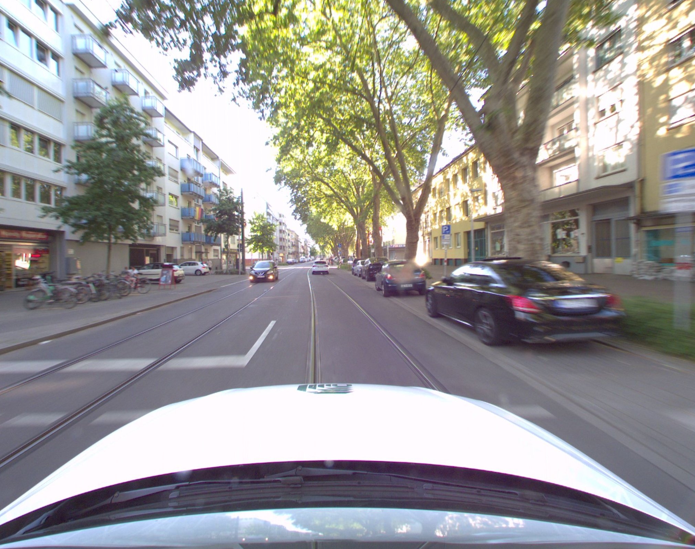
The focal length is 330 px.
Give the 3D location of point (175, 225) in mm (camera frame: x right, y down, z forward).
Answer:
(-18827, -5242, 34671)

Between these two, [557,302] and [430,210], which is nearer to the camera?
[557,302]

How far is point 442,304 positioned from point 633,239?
47.7ft

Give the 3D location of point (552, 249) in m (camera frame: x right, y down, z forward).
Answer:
(14.01, -1.74, 24.36)

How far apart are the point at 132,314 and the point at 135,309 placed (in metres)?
0.95

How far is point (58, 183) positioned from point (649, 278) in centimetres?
3170

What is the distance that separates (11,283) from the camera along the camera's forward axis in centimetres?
1802

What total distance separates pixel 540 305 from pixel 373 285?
14.2 m

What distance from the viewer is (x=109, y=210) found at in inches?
627

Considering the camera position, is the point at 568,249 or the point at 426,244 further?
the point at 426,244

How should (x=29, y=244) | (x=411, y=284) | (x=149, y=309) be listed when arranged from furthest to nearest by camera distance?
1. (x=29, y=244)
2. (x=411, y=284)
3. (x=149, y=309)

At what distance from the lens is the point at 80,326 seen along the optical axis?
25.0 feet

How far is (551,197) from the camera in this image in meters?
23.4

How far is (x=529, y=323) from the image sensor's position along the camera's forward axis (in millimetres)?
5202

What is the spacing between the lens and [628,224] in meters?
18.7

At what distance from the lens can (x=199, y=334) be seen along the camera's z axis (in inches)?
279

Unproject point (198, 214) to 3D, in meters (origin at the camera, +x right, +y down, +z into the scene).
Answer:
(-16.94, -6.70, 36.26)

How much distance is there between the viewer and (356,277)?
28399 mm

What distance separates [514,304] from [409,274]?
7927 mm

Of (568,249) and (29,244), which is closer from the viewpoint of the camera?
(29,244)

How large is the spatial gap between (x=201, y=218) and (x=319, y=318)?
108 feet

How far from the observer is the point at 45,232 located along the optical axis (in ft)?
62.4

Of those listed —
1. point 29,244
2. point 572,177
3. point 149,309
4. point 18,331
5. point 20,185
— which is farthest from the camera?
point 572,177
